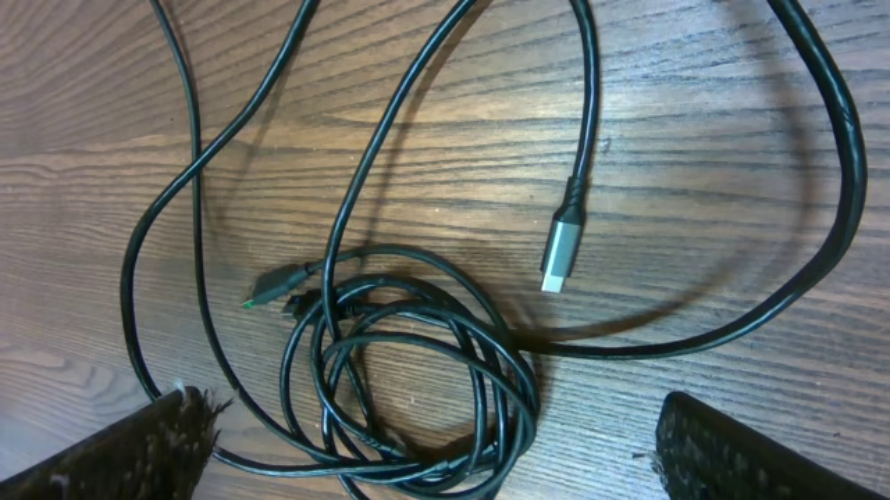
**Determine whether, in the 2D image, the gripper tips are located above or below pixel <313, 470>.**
The gripper tips appear above pixel <313, 470> in the 2D image.

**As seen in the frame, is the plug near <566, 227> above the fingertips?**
Yes.

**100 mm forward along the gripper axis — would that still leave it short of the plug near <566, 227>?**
No.

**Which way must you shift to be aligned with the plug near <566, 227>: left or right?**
Easy: right.

